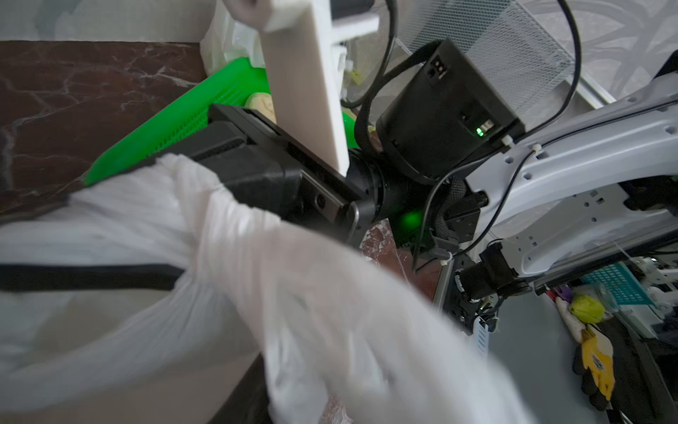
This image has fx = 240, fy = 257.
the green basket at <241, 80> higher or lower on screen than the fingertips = higher
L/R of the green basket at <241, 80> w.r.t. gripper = left
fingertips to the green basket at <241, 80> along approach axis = 38 centimeters
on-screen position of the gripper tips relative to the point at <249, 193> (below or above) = below
